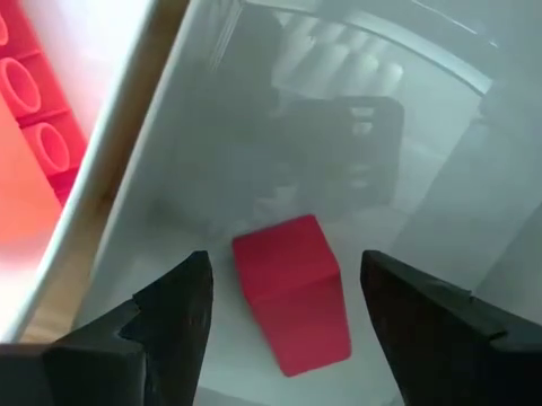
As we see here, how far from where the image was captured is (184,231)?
5.00 inches

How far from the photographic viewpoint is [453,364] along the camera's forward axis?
68 millimetres

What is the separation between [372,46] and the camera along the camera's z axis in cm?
11.5

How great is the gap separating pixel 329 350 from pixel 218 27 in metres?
0.113

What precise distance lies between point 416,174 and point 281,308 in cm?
6.5

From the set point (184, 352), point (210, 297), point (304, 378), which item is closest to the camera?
point (184, 352)

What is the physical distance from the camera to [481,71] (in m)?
0.117

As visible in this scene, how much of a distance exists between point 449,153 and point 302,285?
0.068 metres

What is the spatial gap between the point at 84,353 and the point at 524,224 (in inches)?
5.75

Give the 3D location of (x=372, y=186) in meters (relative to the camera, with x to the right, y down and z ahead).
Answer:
(0.035, -0.006, 0.130)

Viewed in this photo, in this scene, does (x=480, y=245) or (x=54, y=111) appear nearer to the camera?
(x=54, y=111)

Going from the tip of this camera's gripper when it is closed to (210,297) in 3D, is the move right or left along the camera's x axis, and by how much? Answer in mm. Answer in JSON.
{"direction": "left", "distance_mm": 23}

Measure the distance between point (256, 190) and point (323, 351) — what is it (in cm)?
6.2

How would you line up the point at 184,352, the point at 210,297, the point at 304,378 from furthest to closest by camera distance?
the point at 304,378, the point at 210,297, the point at 184,352

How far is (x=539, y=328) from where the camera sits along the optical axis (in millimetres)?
65

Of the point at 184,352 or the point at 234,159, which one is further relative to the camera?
the point at 234,159

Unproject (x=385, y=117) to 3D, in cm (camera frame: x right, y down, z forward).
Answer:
(3.7, -2.8, 12.2)

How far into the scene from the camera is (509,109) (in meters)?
0.122

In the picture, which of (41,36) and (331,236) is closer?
(41,36)

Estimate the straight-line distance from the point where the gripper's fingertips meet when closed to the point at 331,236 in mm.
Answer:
30

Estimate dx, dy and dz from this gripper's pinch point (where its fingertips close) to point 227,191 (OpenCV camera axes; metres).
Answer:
(-0.022, -0.023, 0.015)

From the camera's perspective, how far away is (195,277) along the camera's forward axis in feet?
0.284

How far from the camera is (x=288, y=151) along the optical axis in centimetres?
12.3

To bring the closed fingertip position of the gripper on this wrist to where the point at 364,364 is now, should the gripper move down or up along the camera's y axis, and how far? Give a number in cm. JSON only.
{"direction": "down", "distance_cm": 4.8}

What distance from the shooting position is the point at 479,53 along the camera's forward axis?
115 mm

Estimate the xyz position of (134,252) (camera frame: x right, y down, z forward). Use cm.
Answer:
(-4.7, 1.7, 12.7)
